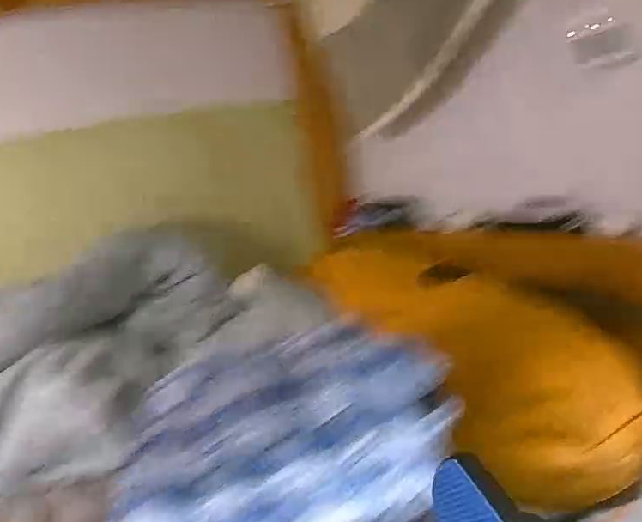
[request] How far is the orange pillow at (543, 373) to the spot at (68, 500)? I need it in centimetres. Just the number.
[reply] 58.6
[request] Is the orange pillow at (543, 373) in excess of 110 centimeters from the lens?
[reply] Nope
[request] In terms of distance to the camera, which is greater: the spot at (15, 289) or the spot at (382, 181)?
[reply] spot at (382, 181)
